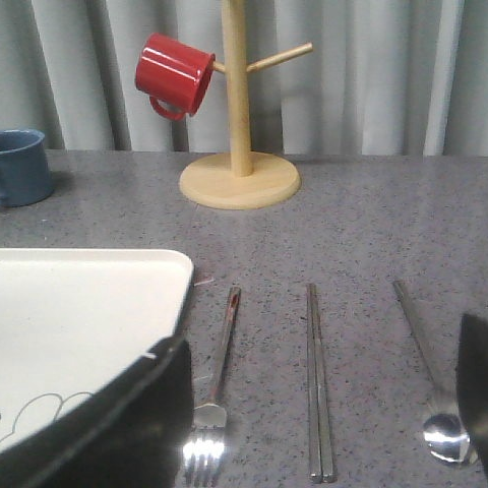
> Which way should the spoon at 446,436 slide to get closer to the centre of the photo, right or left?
Left.
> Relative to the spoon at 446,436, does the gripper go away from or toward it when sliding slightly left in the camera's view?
Away from.
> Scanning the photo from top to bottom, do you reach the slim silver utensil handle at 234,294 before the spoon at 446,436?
Yes.
